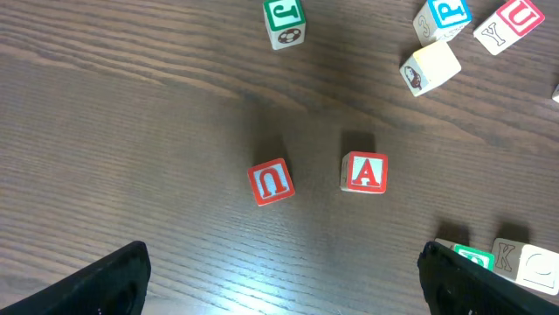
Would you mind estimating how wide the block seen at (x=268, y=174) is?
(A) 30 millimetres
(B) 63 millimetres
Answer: A
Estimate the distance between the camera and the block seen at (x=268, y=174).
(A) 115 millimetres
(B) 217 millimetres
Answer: B
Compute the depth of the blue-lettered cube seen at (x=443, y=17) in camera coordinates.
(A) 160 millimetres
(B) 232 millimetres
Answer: B
